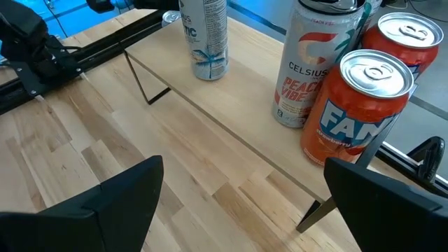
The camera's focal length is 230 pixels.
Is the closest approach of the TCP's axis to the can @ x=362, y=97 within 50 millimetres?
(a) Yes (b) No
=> b
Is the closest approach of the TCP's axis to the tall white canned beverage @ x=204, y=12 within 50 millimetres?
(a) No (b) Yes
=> a
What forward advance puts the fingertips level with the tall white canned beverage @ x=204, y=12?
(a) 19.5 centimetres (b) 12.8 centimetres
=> a
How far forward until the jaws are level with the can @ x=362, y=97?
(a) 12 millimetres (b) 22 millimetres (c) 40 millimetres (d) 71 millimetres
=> d
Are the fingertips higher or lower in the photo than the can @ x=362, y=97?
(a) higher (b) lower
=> b
